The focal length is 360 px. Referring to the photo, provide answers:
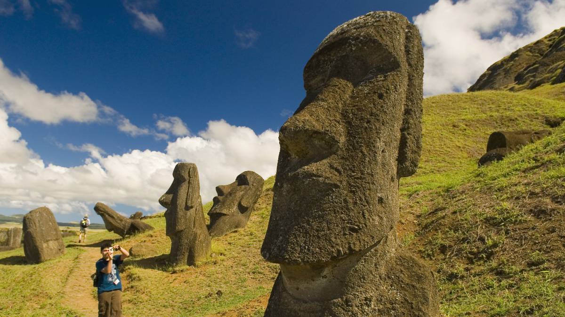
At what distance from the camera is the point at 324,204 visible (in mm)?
2576

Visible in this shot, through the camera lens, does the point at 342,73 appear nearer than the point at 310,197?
No

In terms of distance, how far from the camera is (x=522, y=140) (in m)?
13.4

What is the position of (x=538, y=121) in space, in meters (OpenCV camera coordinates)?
(16.42, -2.40, 22.89)

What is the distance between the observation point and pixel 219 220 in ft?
46.6

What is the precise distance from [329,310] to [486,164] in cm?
1156

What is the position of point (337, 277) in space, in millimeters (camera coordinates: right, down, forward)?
(410, 892, 2668)

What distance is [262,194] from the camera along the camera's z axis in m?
19.0

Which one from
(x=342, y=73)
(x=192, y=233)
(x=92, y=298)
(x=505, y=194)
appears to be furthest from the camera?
(x=192, y=233)

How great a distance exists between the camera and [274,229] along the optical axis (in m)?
2.74

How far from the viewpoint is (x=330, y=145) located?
9.14ft

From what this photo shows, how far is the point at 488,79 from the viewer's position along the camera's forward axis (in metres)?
64.1

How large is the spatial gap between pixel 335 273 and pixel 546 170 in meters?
7.45

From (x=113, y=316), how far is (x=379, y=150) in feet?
17.8

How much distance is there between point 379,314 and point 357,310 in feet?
0.65

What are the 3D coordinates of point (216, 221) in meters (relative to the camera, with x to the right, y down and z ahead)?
(-2.64, 2.52, 14.23)

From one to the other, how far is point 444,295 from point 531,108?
26209 millimetres

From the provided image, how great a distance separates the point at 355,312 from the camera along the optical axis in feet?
8.60

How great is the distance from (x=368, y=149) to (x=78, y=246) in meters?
16.5

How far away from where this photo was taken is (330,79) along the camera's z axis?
3193 millimetres

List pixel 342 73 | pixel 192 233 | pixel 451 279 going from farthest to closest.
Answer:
pixel 192 233
pixel 451 279
pixel 342 73

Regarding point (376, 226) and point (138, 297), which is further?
point (138, 297)

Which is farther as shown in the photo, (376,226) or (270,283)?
(270,283)
